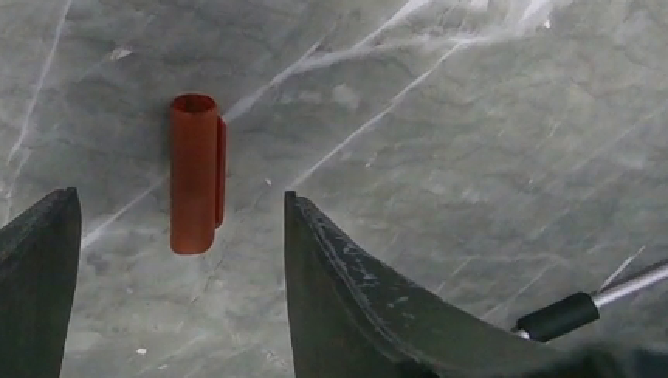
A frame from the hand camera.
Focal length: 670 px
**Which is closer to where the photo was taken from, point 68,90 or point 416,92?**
Point 68,90, by the look of it.

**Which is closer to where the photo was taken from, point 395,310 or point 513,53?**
Point 395,310, by the look of it.

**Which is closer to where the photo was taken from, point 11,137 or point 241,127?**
Point 11,137, by the look of it.

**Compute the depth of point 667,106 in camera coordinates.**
It's about 0.222 m away.

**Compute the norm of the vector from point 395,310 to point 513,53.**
Close to 0.119 m.

